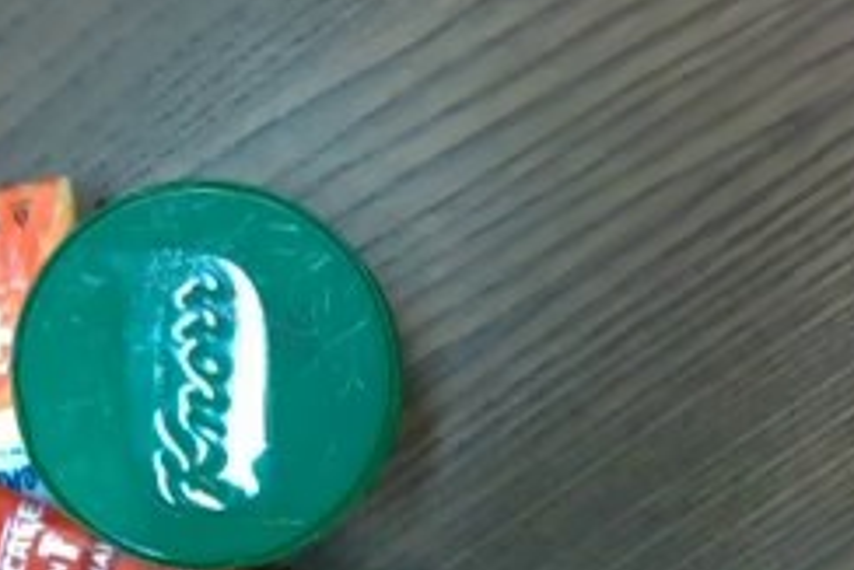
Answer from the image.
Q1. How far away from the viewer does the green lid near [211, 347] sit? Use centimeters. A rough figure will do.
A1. 19 cm

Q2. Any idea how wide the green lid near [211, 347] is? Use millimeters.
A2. 66 mm

